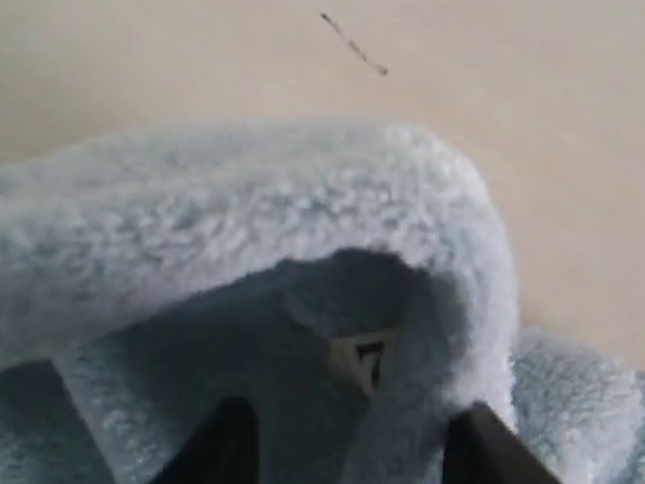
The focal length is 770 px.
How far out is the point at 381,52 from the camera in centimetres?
19.1

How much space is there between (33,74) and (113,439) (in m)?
0.085

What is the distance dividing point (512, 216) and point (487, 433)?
0.314 feet

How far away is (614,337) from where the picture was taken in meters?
0.187

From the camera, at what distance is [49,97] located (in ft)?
0.587

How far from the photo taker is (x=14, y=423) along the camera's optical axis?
6.09 inches

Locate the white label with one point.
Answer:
(359,359)

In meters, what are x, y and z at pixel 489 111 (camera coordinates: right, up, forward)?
(0.042, 0.033, 0.192)

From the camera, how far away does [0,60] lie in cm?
17.9

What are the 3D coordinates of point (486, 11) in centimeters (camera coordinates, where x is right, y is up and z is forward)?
(4.2, 5.9, 19.7)

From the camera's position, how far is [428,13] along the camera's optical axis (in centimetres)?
19.4

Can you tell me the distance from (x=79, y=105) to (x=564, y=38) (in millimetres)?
121

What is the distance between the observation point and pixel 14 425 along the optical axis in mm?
155

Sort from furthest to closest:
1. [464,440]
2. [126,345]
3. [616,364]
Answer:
1. [616,364]
2. [126,345]
3. [464,440]

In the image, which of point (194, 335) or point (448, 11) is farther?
point (448, 11)

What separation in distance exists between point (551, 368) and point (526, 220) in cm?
3.9

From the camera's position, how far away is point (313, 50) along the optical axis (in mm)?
189

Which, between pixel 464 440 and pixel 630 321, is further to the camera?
pixel 630 321
